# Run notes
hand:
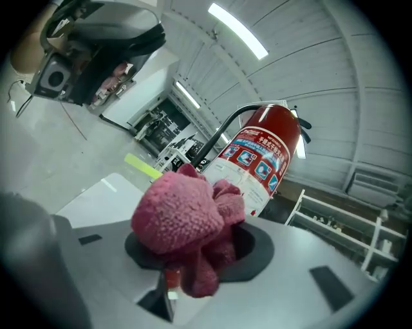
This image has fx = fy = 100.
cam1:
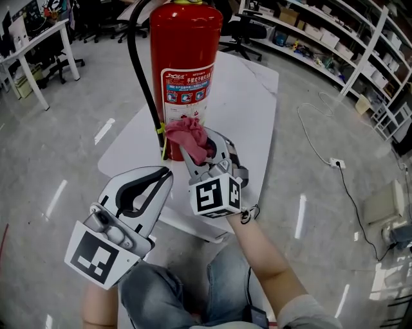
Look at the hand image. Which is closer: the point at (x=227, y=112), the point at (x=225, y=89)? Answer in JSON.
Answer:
{"value": "point at (x=225, y=89)"}
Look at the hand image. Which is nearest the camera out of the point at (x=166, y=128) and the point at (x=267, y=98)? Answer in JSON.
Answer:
{"value": "point at (x=267, y=98)"}
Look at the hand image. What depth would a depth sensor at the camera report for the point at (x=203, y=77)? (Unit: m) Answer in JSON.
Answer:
{"value_m": 2.44}
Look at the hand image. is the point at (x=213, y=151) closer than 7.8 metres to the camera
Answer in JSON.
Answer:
{"value": true}
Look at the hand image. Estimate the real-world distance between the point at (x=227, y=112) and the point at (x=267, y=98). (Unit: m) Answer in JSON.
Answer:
{"value_m": 1.50}
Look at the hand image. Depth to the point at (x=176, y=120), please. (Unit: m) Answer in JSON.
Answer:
{"value_m": 4.54}
